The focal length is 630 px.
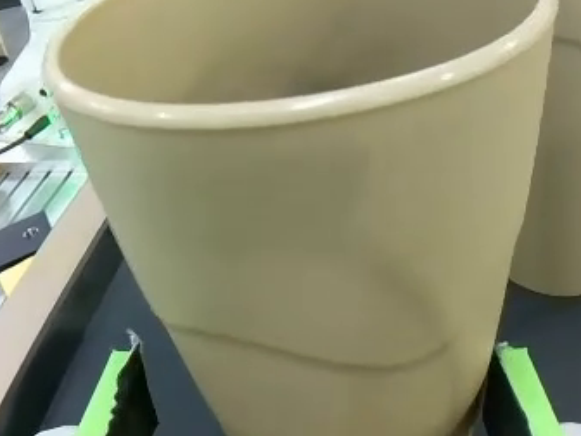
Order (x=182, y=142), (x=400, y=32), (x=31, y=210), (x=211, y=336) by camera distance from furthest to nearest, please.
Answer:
(x=31, y=210), (x=400, y=32), (x=211, y=336), (x=182, y=142)

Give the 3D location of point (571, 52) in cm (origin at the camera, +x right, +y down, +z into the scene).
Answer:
(8.3, -4.9, 16.9)

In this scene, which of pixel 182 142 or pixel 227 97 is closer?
pixel 182 142

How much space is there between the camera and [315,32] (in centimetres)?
13.9

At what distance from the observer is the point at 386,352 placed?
101 mm

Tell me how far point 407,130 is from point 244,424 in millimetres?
79

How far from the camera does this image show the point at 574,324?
0.739ft

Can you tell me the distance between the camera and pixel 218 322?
10.0cm

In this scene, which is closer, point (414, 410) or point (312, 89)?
point (414, 410)

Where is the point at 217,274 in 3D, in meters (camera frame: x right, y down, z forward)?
(-0.011, 0.008, 0.091)

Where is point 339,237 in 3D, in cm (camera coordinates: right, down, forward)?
(0.6, 0.3, 8.3)

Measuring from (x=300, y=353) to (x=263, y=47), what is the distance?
7.4cm

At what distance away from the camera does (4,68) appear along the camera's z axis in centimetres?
299.3

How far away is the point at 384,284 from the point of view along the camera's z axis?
90 millimetres

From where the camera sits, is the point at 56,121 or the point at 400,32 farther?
the point at 56,121

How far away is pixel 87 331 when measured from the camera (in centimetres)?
26.4

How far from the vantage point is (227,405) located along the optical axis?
0.408 ft

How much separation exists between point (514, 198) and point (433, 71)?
0.112 feet

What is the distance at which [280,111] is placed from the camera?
2.78 inches

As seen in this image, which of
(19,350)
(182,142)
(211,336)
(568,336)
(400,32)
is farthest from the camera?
(19,350)

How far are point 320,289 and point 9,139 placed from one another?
66.3cm

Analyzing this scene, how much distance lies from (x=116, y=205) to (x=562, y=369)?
0.596 feet

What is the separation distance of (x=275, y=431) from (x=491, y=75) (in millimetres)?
82
